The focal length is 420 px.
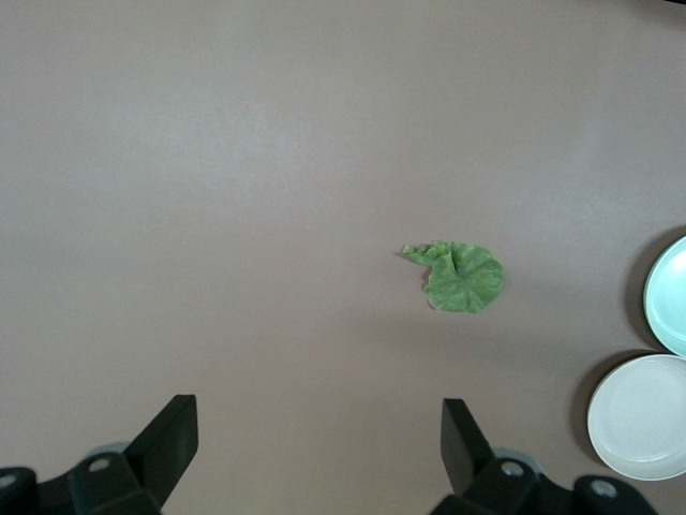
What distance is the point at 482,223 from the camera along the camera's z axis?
0.599m

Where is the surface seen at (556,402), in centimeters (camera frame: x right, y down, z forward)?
(32.3, 21.6, 63.2)

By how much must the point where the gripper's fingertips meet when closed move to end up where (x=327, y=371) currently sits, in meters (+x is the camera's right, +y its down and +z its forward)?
(-0.018, 0.104, 0.466)

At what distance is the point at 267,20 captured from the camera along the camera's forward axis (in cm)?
56.7

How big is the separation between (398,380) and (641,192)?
17.54 inches

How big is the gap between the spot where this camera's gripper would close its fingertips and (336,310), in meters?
0.454

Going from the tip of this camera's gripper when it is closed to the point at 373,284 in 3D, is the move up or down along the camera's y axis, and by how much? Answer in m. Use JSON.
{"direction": "up", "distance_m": 0.029}

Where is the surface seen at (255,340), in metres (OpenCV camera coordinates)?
(-0.137, 0.118, 0.626)

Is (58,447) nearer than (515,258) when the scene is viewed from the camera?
No

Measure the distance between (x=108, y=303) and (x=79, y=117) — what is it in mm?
271

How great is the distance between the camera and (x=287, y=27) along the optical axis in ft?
1.863

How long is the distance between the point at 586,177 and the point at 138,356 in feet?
2.340

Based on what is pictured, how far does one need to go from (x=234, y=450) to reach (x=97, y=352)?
10.21 inches

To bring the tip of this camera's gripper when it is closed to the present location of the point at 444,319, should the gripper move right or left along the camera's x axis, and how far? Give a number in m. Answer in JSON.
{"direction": "right", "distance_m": 0.156}

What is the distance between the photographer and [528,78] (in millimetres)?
573

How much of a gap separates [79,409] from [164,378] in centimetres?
14.7

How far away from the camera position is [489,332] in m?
0.620

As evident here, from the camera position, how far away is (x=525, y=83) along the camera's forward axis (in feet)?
1.882

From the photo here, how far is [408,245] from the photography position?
605 mm

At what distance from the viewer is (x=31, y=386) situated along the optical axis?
2.097 feet

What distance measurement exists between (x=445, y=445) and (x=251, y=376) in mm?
530

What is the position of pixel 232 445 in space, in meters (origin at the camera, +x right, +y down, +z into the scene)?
(-0.179, 0.288, 0.648)

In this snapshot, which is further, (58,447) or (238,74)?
(58,447)

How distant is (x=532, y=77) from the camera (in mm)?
573
